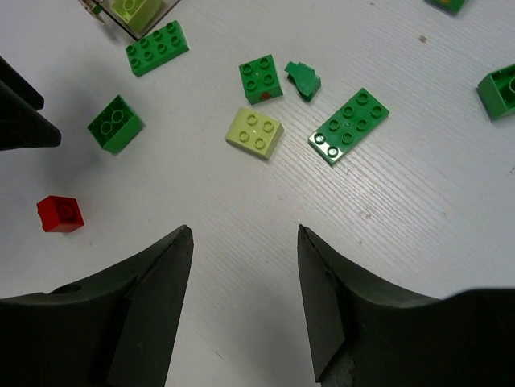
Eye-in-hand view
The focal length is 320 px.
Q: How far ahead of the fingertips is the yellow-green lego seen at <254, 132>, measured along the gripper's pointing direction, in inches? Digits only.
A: 5.3
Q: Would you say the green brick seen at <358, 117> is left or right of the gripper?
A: right
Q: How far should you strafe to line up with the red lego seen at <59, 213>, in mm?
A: 189 left
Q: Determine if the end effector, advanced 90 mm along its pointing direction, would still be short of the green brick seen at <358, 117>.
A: yes
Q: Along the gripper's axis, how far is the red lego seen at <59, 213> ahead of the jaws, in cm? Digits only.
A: 10.0
